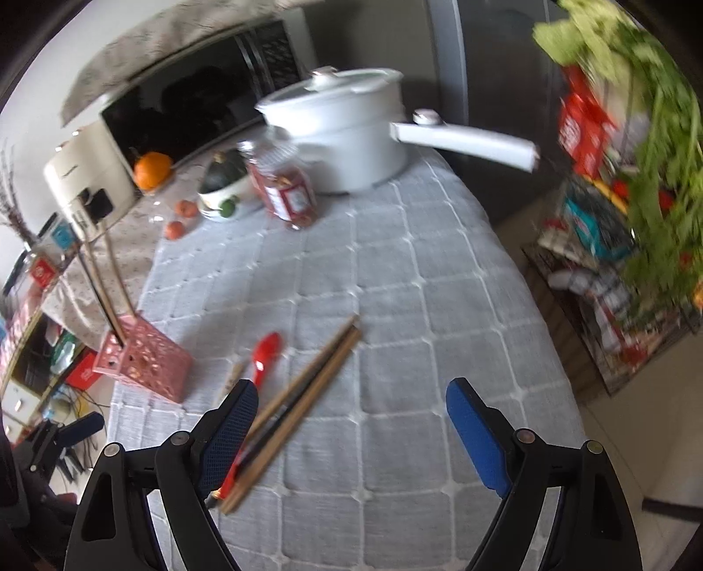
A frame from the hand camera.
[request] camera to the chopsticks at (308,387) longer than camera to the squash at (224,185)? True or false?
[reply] False
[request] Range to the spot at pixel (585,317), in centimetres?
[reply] ~29.5 centimetres
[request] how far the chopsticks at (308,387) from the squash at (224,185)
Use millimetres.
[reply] ~370 millimetres
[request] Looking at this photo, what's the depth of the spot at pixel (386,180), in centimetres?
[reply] ~40.2 centimetres
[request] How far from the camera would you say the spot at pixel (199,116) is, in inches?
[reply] ~15.9 inches
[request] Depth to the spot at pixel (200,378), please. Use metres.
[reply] ~0.277 metres
